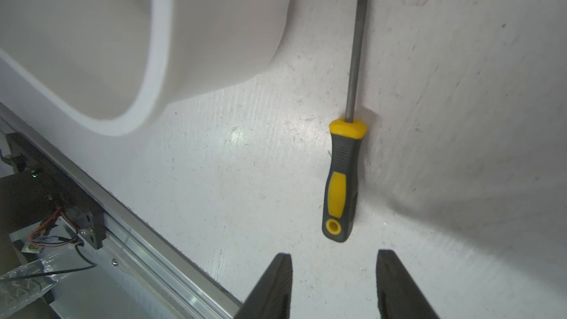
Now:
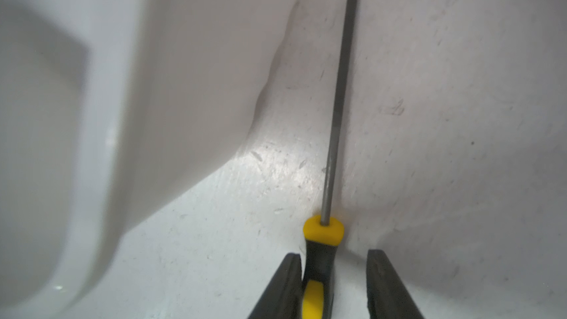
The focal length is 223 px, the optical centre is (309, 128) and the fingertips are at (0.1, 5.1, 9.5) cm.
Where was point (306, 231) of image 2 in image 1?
[331, 127]
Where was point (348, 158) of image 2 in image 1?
[372, 59]
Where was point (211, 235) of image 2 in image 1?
[255, 143]
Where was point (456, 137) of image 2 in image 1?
[485, 21]
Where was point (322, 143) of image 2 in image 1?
[348, 46]
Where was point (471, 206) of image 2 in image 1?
[500, 99]
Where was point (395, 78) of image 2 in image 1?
out of view
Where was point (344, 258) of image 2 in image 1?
[367, 160]
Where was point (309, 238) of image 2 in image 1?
[334, 133]
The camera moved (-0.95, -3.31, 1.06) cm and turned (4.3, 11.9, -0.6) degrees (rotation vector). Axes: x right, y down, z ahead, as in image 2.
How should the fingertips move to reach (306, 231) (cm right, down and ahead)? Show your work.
Match in image 1: (331, 127)
Lens distortion: small, but non-square pixels can throw off triangulation
Depth ≈ 9.6 cm
Right of the camera ≈ -0.2 cm
Down from the camera ≈ 4.1 cm
Offset = (right, down, depth) - fingertips = (-0.2, 4.1, 9.6) - (0.1, 5.1, 9.5) = (-0.3, -1.0, 0.1) cm
Would closing now pinch that exact spot? yes
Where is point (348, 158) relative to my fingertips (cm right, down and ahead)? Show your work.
Match in image 1: (372, 59)
Lens distortion: small, but non-square pixels can throw off triangulation
Depth ≈ 9.5 cm
Right of the camera = (x - centre x) · depth / focal length = (348 - 309) · 9.5 / 223 = 1.7 cm
Down from the camera = (y - centre y) · depth / focal length = (158 - 128) · 9.5 / 223 = 1.3 cm
Offset = (right, down, depth) - fingertips = (1.7, 1.3, 9.5) - (0.1, 5.1, 9.5) = (1.6, -3.8, 0.0) cm
Would closing now pinch that exact spot? no
